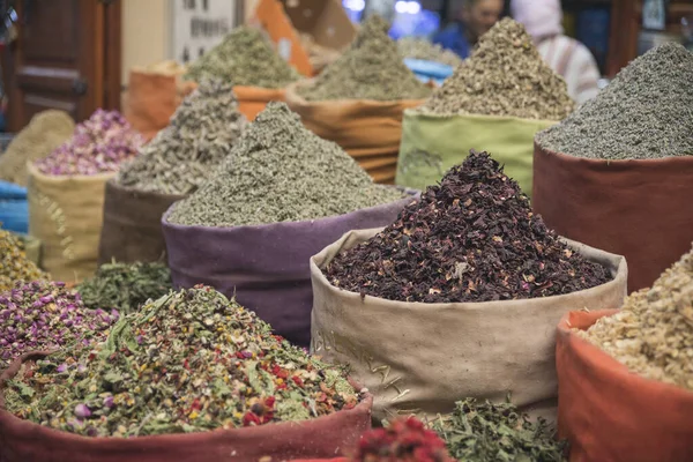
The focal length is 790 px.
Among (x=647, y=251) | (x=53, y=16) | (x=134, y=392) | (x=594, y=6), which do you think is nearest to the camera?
(x=134, y=392)

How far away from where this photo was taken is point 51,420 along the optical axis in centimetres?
122

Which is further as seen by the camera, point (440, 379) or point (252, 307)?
point (252, 307)

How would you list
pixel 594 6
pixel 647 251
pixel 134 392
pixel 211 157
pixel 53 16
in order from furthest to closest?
pixel 594 6 > pixel 53 16 > pixel 211 157 > pixel 647 251 > pixel 134 392

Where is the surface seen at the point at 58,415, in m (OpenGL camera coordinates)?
(-0.45, -0.29, -1.22)

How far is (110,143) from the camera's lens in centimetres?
275

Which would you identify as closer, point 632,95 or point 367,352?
point 367,352

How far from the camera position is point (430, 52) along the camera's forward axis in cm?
390

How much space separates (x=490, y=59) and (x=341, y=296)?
1119 mm

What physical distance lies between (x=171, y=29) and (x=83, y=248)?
2.42 meters

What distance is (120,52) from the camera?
4453mm

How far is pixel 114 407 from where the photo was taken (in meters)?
1.22

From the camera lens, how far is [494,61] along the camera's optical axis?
87.6 inches

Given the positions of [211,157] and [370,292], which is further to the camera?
[211,157]

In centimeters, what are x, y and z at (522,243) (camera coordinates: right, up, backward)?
(32, -2, -141)

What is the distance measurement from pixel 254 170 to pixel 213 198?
0.12 metres

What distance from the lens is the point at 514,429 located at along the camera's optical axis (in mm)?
1306

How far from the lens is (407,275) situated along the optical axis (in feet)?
4.59

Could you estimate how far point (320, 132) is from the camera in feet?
8.14

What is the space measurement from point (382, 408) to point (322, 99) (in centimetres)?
144

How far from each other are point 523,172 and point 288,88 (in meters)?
1.08

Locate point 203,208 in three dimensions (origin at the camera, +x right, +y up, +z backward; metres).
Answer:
(-0.34, 0.05, -1.87)

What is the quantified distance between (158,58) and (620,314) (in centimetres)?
398
